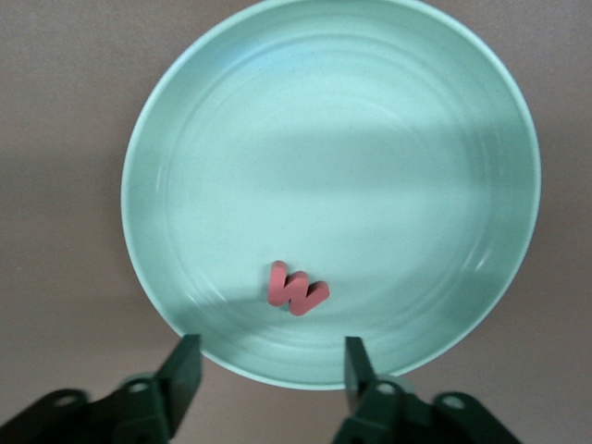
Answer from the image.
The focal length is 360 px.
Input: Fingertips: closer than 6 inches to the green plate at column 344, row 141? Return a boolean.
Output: True
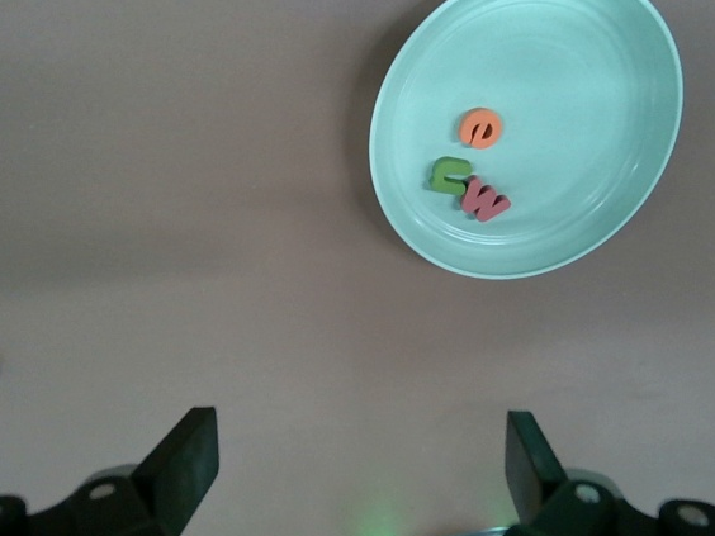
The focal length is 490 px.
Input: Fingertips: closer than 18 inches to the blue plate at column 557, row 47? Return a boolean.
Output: True
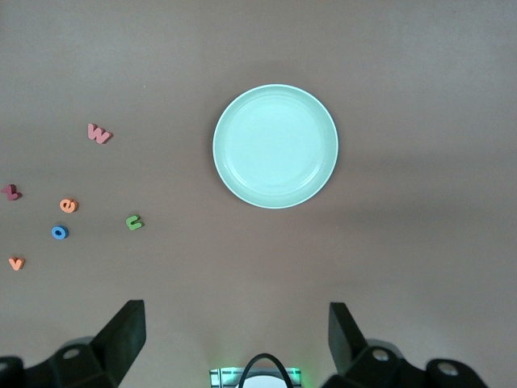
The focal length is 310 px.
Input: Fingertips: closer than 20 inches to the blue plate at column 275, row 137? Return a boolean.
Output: True
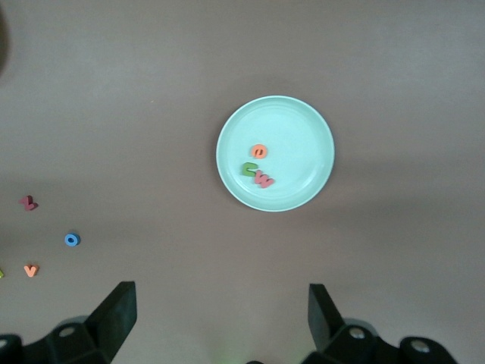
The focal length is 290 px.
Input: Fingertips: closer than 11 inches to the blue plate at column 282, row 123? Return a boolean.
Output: False
